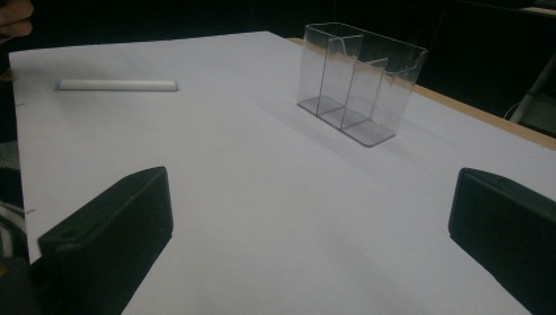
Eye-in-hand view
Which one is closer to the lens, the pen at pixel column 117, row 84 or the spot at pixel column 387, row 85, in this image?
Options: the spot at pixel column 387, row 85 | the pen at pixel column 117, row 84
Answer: the spot at pixel column 387, row 85
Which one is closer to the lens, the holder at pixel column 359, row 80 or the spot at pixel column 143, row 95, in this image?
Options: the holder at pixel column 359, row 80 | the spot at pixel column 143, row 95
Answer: the holder at pixel column 359, row 80
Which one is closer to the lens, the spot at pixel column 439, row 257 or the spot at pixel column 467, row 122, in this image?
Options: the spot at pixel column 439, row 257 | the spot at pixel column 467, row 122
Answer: the spot at pixel column 439, row 257
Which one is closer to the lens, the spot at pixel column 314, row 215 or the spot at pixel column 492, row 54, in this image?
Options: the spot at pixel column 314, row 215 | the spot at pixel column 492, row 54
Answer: the spot at pixel column 314, row 215
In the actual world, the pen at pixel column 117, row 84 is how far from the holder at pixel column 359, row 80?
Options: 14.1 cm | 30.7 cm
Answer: 30.7 cm
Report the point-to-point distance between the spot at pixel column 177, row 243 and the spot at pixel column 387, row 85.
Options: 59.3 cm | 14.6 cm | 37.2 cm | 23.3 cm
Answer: 23.3 cm
